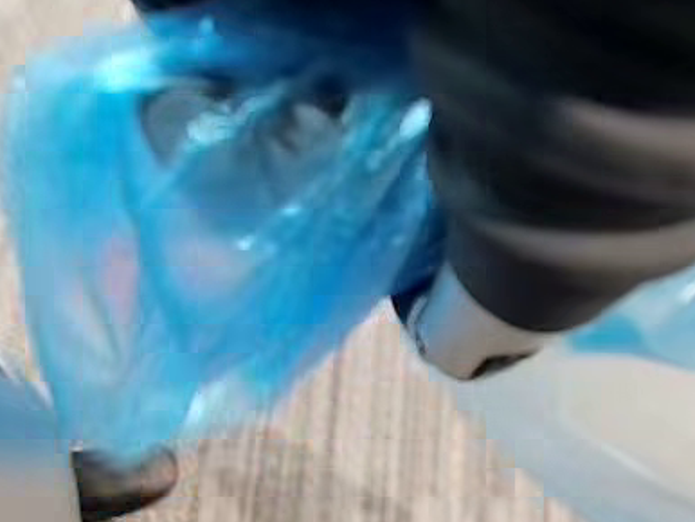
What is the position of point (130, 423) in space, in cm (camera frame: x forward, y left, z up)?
(12.4, 4.9, -3.7)

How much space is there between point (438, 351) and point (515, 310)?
0.03m

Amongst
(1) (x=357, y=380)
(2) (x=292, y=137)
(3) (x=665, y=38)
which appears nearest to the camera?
(3) (x=665, y=38)

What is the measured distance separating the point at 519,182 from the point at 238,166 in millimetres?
44

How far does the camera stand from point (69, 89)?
8.3 centimetres

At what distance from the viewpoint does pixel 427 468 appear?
0.62 meters

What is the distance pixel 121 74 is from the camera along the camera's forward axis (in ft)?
0.26

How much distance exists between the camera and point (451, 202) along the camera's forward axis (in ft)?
0.24

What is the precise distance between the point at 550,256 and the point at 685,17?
0.03m

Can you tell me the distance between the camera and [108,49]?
7.9cm

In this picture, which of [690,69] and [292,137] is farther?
[292,137]

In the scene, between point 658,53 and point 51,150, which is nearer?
point 658,53

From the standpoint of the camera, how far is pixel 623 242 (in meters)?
0.06

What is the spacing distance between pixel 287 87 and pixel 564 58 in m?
0.04

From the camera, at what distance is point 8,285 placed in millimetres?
551

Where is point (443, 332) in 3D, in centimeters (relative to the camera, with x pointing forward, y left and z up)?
(9.3, -1.7, -1.2)

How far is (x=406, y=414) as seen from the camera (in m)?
0.63

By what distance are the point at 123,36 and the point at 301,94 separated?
24 mm

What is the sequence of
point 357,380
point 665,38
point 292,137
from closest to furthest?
point 665,38
point 292,137
point 357,380

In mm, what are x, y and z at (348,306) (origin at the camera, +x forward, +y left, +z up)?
(107, 0, -9)

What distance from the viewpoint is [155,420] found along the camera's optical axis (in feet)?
0.40

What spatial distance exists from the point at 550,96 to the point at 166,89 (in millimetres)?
52

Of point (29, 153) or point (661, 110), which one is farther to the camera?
point (29, 153)
